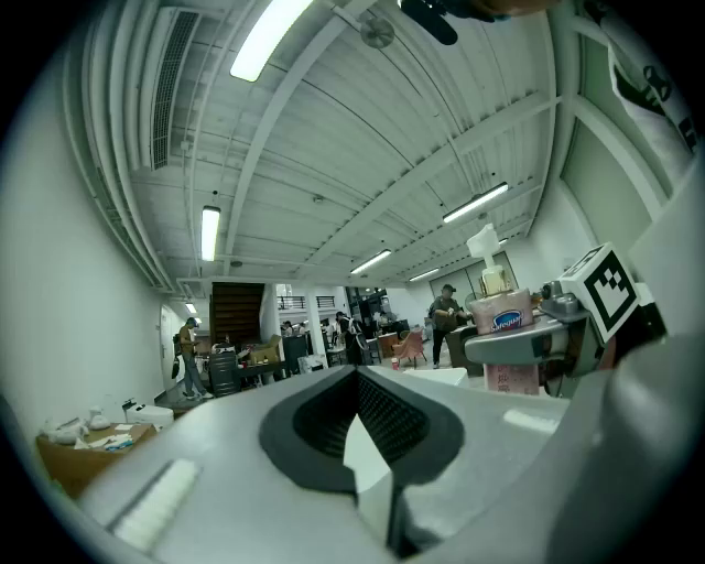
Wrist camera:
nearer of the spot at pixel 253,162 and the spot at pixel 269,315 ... The spot at pixel 253,162
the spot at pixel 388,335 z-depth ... 5.27 m
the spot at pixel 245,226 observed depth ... 2.09 m
